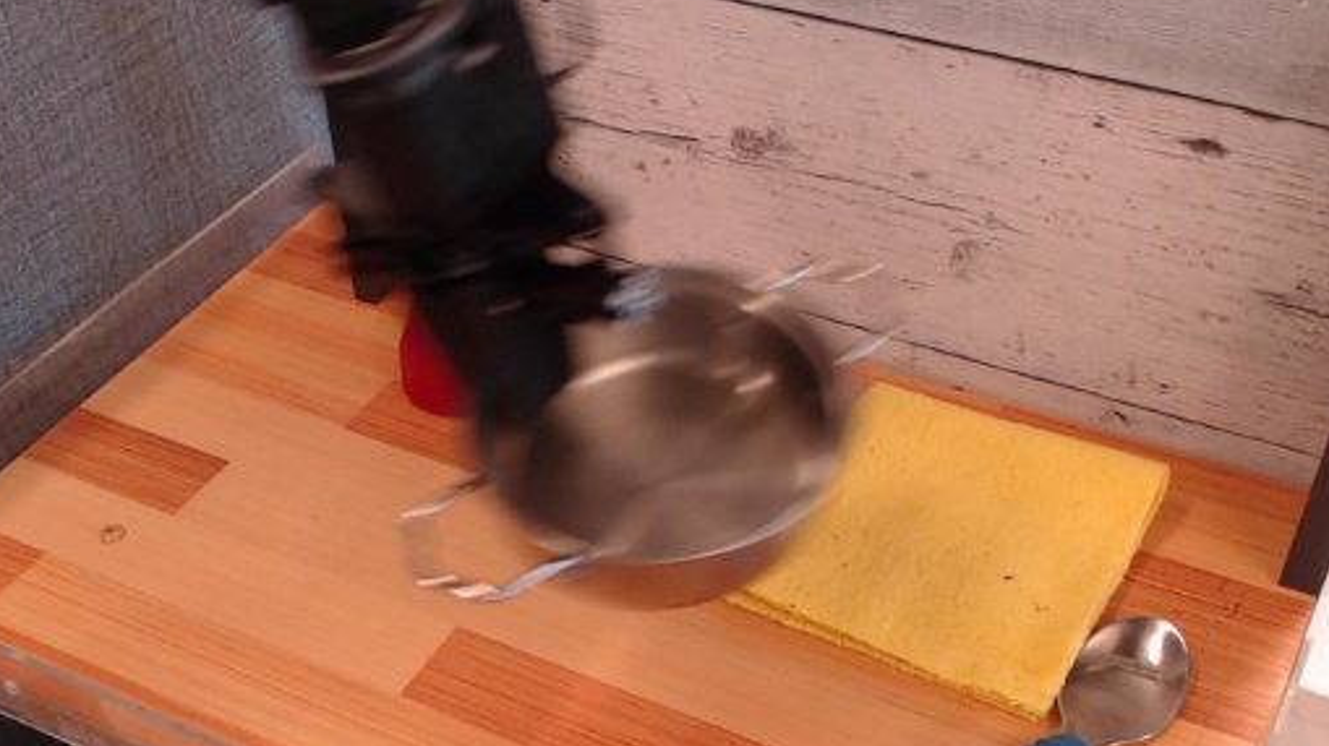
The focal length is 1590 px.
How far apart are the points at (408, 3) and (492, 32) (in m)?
0.030
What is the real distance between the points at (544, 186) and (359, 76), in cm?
5.2
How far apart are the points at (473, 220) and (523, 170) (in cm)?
2.0
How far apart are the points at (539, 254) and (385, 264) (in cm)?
5.6
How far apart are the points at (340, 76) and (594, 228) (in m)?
0.067
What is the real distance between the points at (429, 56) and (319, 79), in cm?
2.6
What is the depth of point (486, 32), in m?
0.382
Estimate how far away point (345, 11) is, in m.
0.358
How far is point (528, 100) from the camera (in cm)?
39.8
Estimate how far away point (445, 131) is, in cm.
37.8
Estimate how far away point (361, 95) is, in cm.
37.4
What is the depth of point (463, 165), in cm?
38.5
